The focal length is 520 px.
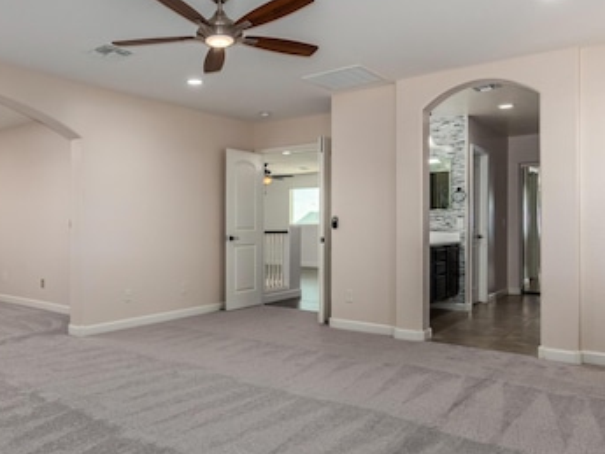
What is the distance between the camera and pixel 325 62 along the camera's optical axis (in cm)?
484

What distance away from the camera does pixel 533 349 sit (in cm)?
514

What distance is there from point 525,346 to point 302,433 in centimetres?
320

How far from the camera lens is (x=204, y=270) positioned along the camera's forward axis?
689cm

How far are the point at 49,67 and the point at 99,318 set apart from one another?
2.63 meters

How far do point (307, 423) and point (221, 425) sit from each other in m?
0.49

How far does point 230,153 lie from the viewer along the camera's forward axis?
712 cm

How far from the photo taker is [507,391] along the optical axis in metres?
3.82

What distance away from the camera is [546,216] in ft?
15.9

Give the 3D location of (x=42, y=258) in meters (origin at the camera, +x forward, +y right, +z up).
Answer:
(6.95, -3.71, -0.45)

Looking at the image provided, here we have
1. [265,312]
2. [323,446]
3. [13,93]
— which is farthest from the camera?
[265,312]

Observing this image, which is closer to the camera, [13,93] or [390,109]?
[13,93]

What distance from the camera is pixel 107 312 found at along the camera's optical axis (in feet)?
18.1

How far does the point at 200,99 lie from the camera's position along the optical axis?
6107 millimetres

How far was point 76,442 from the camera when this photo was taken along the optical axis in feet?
8.47

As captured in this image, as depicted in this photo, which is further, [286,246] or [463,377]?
[286,246]

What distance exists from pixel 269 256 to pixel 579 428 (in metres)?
6.32

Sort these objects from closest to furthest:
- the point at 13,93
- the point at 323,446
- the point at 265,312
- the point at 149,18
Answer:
the point at 323,446 → the point at 149,18 → the point at 13,93 → the point at 265,312

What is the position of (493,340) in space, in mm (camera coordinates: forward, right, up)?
(5514, 1853, -1136)

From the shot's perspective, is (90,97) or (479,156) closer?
(90,97)

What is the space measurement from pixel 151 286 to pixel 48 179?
96.1 inches

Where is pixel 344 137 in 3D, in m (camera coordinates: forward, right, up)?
(5.98, 0.43, 1.00)

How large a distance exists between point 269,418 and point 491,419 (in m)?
1.31
